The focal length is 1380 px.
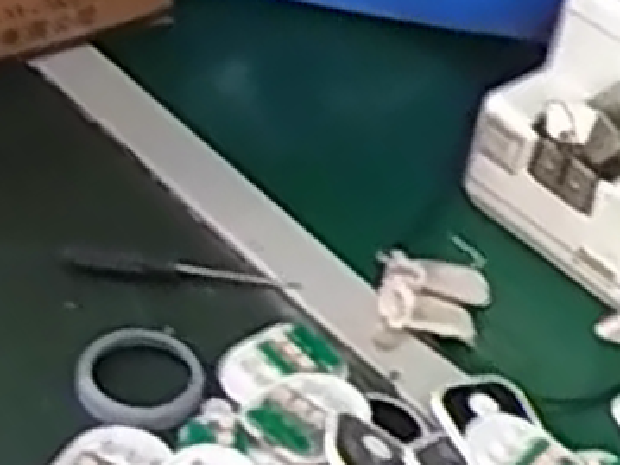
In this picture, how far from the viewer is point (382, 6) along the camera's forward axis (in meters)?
0.928

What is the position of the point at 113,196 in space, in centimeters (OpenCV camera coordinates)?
(-10.6, -1.9, 74.5)

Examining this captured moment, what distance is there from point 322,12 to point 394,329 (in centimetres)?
31.8

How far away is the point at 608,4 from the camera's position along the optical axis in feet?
2.395

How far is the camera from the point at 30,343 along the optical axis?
0.655m

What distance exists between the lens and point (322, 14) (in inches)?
36.97

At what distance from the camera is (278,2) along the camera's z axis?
36.82 inches

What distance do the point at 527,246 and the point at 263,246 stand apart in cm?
14.8

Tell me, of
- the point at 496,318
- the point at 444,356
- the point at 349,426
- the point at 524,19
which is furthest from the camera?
the point at 524,19

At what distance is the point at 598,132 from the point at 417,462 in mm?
208

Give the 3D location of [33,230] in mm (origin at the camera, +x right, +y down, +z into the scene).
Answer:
(-143, -1, 715)

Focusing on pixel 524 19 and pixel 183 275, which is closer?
pixel 183 275

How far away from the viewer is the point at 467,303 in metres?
0.718

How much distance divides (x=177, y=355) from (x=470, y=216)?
213 millimetres

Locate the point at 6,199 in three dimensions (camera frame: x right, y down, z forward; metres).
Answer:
(-0.161, -0.017, 0.732)

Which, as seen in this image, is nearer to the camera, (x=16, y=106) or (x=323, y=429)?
(x=323, y=429)

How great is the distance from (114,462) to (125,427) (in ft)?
0.077

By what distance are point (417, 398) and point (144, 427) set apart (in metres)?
0.133

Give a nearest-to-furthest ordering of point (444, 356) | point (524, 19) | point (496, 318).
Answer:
1. point (444, 356)
2. point (496, 318)
3. point (524, 19)

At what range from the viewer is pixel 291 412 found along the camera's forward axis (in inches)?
24.33

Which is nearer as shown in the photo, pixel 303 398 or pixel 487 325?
pixel 303 398

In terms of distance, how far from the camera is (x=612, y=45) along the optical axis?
28.87 inches

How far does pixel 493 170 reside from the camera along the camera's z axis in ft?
2.488
